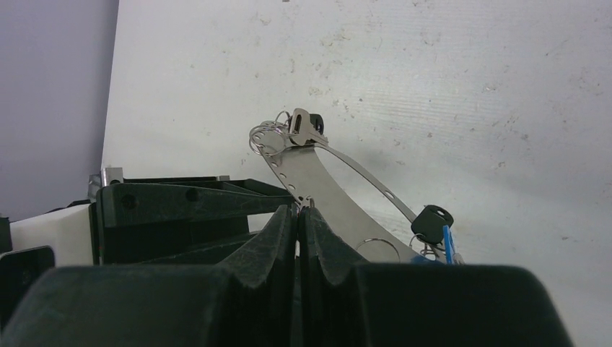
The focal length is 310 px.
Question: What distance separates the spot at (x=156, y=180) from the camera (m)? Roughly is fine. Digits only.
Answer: 0.18

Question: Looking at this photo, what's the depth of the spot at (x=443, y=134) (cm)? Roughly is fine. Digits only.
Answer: 35

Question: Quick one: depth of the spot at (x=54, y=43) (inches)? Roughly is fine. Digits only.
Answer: 22

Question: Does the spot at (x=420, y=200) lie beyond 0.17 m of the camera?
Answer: Yes.

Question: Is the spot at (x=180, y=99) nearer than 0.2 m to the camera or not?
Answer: No.

